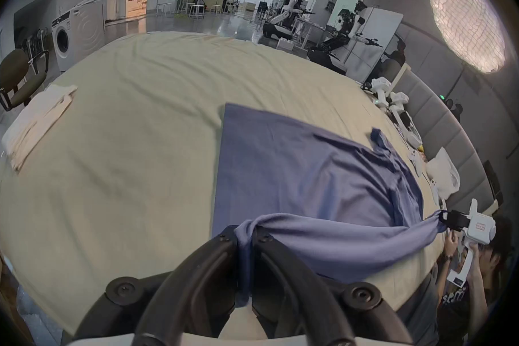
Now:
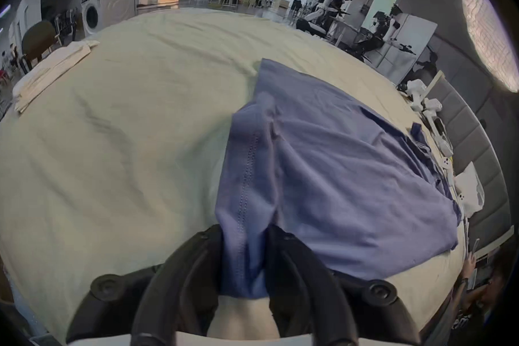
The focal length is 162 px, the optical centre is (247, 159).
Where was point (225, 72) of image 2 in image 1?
[195, 126]
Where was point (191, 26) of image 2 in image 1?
[160, 63]
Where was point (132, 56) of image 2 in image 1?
[113, 111]
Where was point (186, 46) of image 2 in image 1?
[159, 95]
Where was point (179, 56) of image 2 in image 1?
[155, 110]
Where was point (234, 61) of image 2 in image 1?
[202, 110]
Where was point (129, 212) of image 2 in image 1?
[153, 251]
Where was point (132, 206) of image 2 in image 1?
[154, 247]
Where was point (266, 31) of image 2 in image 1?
[230, 57]
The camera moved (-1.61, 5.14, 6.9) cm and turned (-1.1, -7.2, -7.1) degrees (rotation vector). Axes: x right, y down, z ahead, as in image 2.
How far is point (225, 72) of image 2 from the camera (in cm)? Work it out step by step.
Same point in image 1: (195, 126)
Lens distortion: too large to triangulate
Depth ~ 20.4 cm
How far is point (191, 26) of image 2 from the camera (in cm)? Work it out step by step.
Same point in image 1: (160, 63)
Lens distortion: too large to triangulate
Depth ~ 33.1 cm
